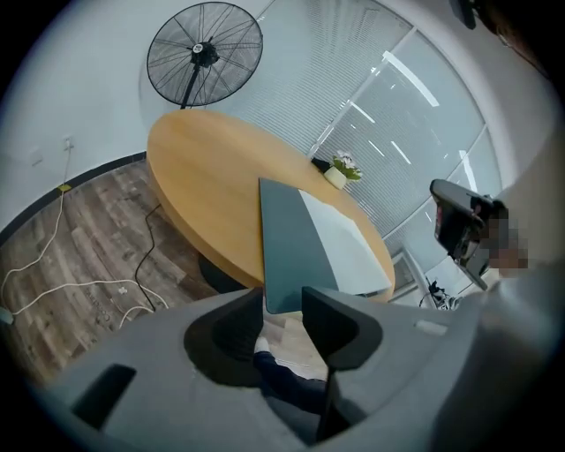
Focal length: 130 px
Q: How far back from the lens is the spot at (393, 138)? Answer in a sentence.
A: In camera coordinates, the spot at (393, 138) has a depth of 730 millimetres.
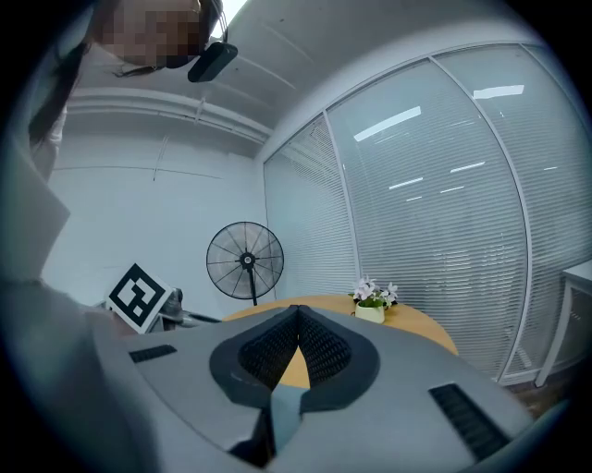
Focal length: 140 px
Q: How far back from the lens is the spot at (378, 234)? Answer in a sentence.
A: In camera coordinates, the spot at (378, 234) has a depth of 828 millimetres.
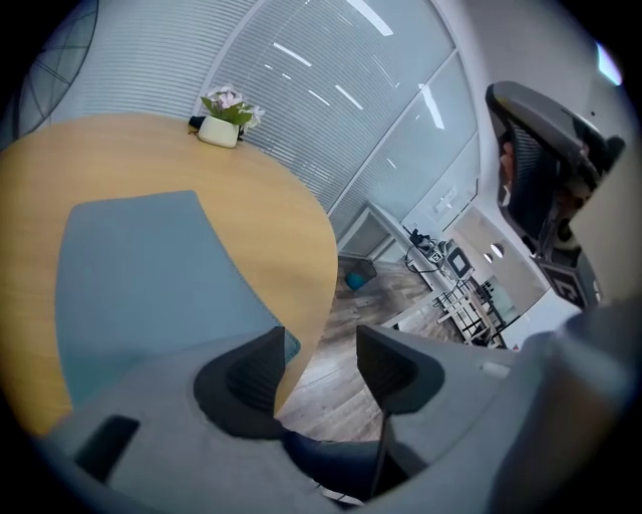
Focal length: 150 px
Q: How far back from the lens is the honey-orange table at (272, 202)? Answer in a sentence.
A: In camera coordinates, the honey-orange table at (272, 202) has a depth of 286 millimetres.
